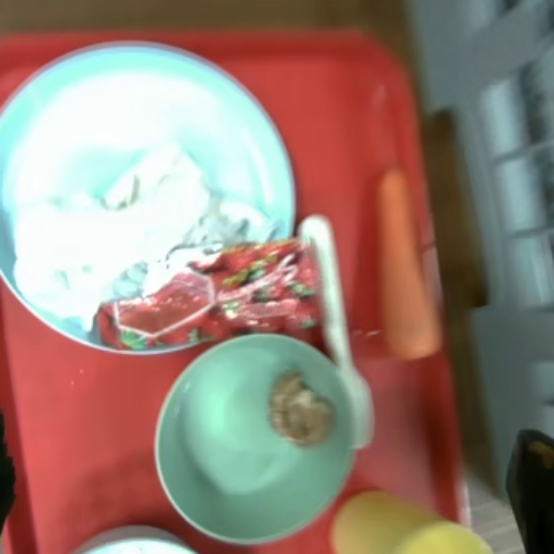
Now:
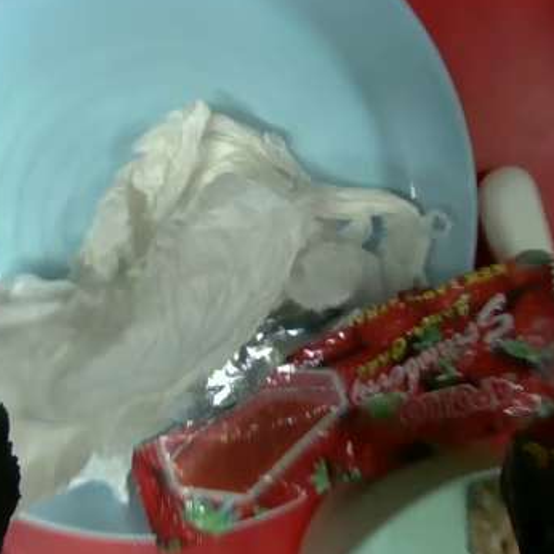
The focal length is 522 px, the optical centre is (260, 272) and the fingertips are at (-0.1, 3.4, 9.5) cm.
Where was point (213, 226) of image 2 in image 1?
[169, 201]
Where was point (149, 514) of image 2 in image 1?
[101, 336]
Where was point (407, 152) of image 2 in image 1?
[266, 192]
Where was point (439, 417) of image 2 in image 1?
[257, 316]
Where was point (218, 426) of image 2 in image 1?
[146, 301]
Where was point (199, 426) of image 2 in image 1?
[136, 300]
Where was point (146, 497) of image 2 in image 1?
[101, 327]
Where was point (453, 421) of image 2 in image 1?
[264, 319]
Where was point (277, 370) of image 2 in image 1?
[182, 271]
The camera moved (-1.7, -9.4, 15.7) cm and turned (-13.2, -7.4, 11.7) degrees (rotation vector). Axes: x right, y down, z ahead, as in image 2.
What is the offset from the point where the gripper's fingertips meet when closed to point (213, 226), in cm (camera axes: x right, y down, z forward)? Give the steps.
In image 1: (169, 201)
Lens distortion: small
Corrected for the turn = (169, 201) rotated by (13.2, 7.4, -11.7) degrees = (208, 90)
Parallax in y = 90 - 226 = -136 px
Pixels from centre = 90 - 272 = -182 px
Depth = (focal length * move down - pixels from centre * move ahead) / parallax = (522 * (-9.4) - (-182) * 15.7) / (-136) = (-4906.8 - (-2857.4)) / (-136) = -2049.4 / (-136) = 15.1 cm
Right of the camera = (x - centre x) * depth / focal length = (213 - 260) * 15.1 / 522 = -1.4 cm
Down from the camera = (y - centre y) * depth / focal length = (226 - 272) * 15.1 / 522 = -1.3 cm
Offset = (right, down, depth) - fingertips = (-1.4, -1.3, 15.1) - (-0.1, 3.4, 9.5) = (-1.3, -4.7, 5.6) cm
Between the fingers? no
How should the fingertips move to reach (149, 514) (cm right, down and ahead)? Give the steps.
In image 1: (101, 336)
Lens distortion: small
Corrected for the turn = (101, 336) rotated by (13.2, 7.4, -11.7) degrees = (176, 239)
Parallax in y = 239 - 514 = -275 px
Pixels from centre = 239 - 272 = -33 px
Depth = (focal length * move down - pixels from centre * move ahead) / parallax = (522 * (-9.4) - (-33) * 15.7) / (-275) = (-4906.8 - (-518.1)) / (-275) = -4388.7 / (-275) = 16.0 cm
Right of the camera = (x - centre x) * depth / focal length = (149 - 260) * 16.0 / 522 = -3.4 cm
Down from the camera = (y - centre y) * depth / focal length = (514 - 272) * 16.0 / 522 = 7.4 cm
Offset = (right, down, depth) - fingertips = (-3.4, 7.4, 16.0) - (-0.1, 3.4, 9.5) = (-3.3, 4.0, 6.5) cm
Between the fingers? no
